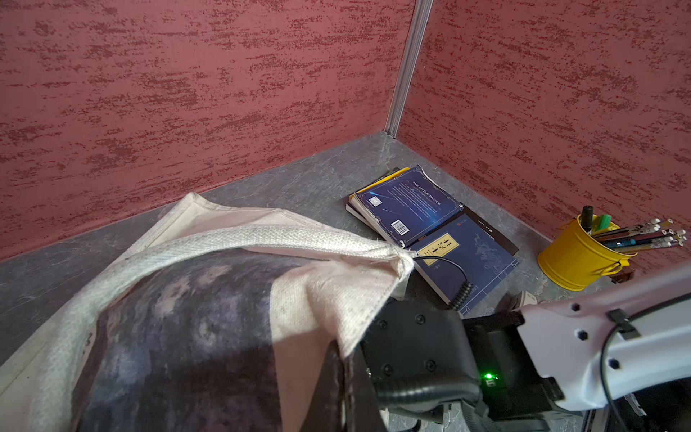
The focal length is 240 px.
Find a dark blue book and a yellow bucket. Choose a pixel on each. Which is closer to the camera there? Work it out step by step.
Dark blue book: at (411, 206), depth ≈ 51.9 cm
Yellow bucket: at (574, 261), depth ≈ 46.4 cm
Depths: 46.4 < 51.9
Answer: yellow bucket
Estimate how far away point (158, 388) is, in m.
0.108
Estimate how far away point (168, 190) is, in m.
0.515
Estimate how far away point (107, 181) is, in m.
0.434
